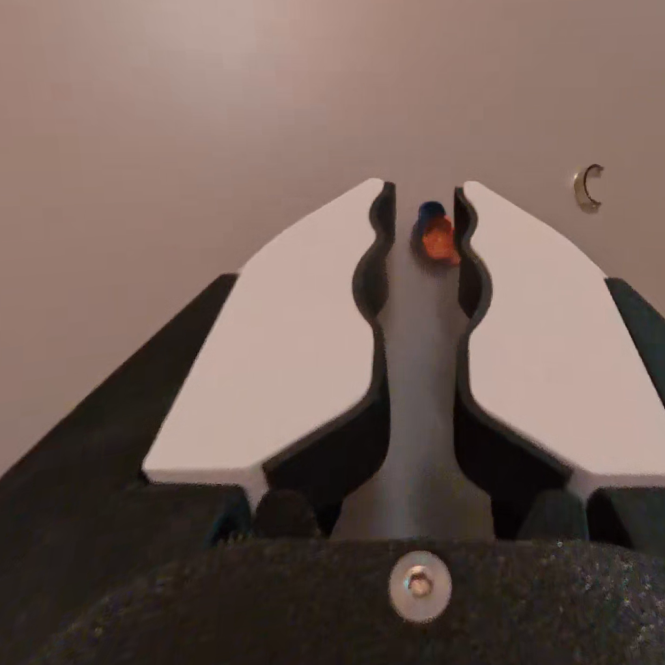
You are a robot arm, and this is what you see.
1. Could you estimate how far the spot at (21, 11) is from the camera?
About 14.2 cm.
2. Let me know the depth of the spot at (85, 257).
About 15.0 cm.
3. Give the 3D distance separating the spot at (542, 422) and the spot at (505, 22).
About 14.6 cm.
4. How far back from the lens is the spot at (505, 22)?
About 15.2 cm.
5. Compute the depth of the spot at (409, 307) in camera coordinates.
About 15.8 cm.
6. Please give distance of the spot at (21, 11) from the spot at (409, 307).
About 13.2 cm.
